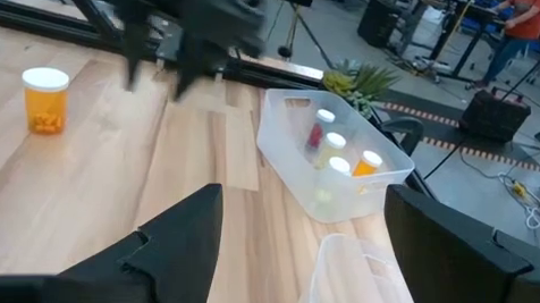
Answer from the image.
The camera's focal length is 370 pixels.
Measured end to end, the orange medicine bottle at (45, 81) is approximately seven centimetres.
